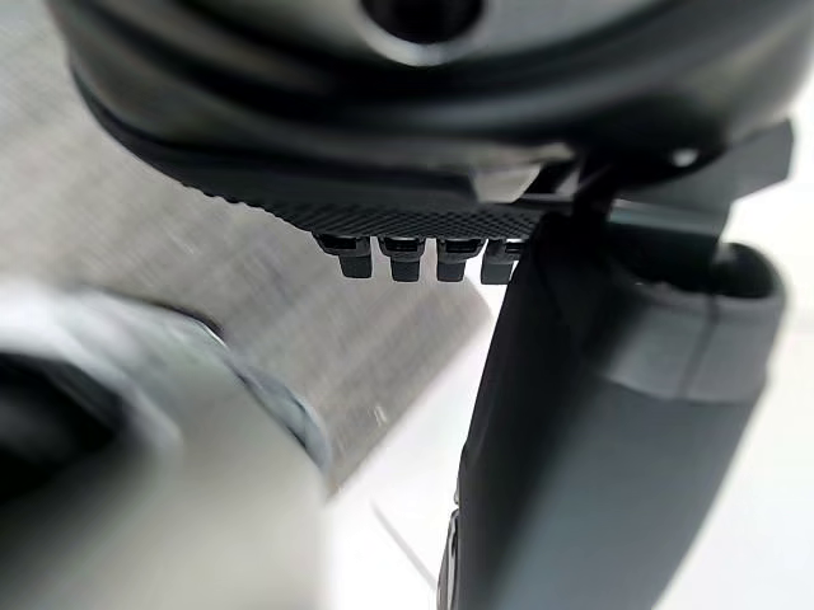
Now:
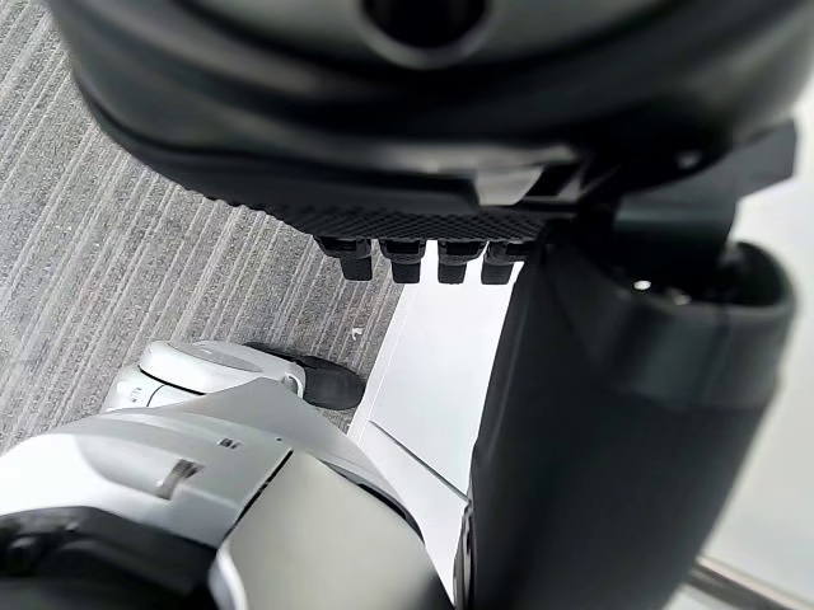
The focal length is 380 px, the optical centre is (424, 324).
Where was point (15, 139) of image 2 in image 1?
hidden
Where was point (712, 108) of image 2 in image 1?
on the gripper
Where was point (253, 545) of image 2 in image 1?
out of view
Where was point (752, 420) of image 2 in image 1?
on the gripper
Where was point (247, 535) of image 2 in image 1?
out of view
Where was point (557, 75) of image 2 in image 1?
on the gripper
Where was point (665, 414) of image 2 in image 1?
on the gripper
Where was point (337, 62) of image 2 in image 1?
on the gripper
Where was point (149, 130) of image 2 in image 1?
on the gripper
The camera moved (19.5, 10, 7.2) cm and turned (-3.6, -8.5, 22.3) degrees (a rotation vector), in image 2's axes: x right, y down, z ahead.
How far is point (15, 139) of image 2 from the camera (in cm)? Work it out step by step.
In image 1: hidden, so can't triangulate
Estimated depth: about 50.3 cm
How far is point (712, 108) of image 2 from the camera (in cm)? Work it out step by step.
In image 1: it moves with the camera, so can't triangulate
Estimated depth: about 4.5 cm
